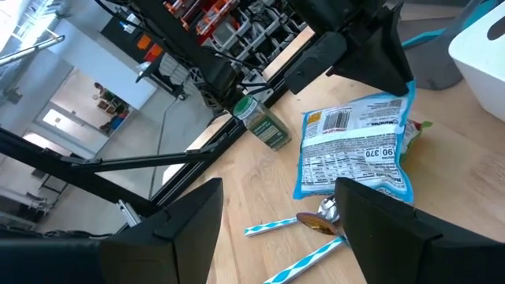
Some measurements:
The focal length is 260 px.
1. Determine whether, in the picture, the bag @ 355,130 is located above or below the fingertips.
In the picture, the bag @ 355,130 is above the fingertips.
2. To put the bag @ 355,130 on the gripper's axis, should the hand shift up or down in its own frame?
You'd move down.
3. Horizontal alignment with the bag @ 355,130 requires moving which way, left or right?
The bag @ 355,130? right.
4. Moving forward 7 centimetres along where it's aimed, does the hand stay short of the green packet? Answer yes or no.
Yes.
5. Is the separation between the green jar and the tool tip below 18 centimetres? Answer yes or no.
No.
